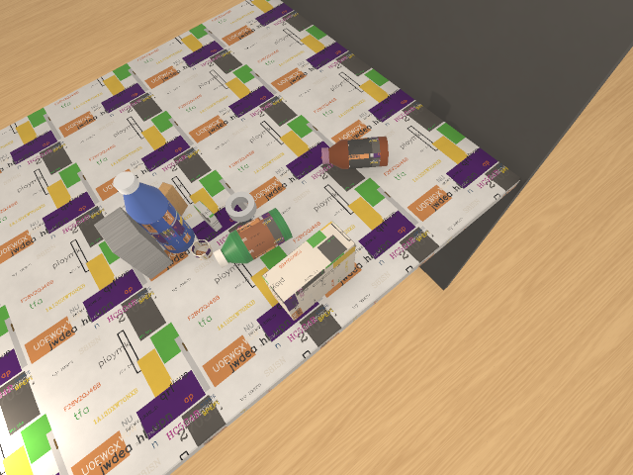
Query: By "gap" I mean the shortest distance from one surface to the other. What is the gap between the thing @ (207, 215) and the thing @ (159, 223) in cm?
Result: around 3 cm
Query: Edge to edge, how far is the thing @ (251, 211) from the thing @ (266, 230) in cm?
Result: around 3 cm
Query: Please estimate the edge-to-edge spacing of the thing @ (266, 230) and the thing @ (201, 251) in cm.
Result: around 2 cm
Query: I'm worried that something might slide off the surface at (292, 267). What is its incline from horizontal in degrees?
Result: around 0°
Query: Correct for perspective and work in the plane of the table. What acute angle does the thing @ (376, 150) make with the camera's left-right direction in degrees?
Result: around 2°
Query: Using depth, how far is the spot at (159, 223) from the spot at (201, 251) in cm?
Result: around 10 cm
